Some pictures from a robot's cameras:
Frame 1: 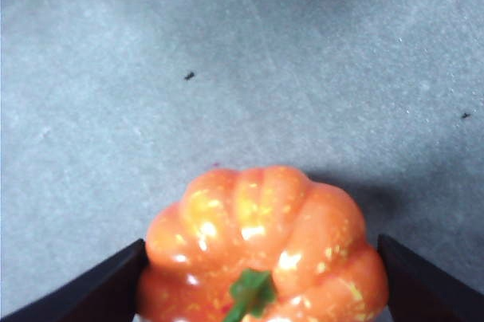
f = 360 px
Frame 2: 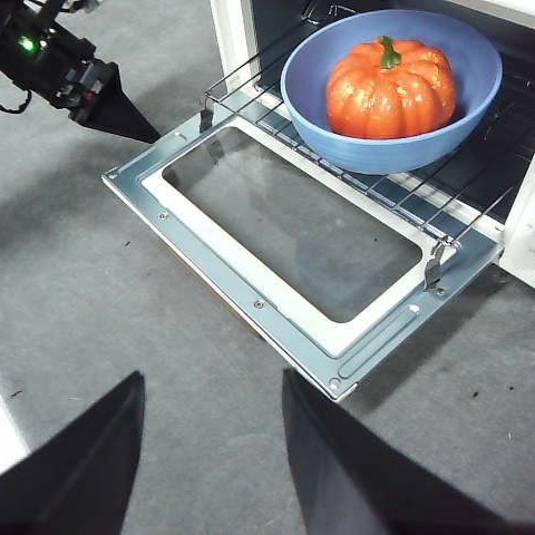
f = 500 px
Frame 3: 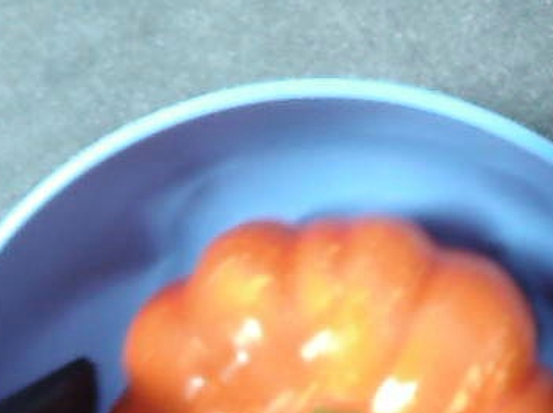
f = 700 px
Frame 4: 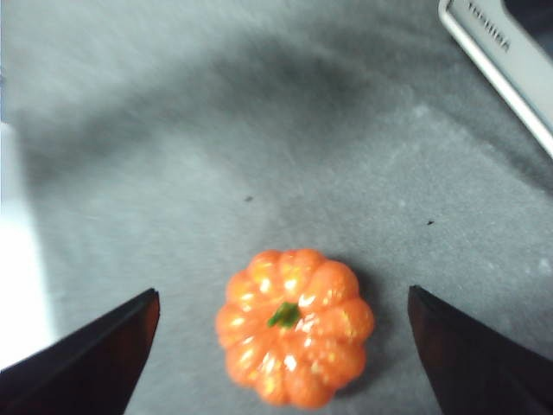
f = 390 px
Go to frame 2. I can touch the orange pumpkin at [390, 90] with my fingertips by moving 11 cm right, 6 cm up and 22 cm forward.
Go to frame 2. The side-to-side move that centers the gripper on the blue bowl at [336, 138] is 8 cm right.
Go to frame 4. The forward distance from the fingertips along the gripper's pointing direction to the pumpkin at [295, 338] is 5 cm.
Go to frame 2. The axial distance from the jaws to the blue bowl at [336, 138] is 21 cm.
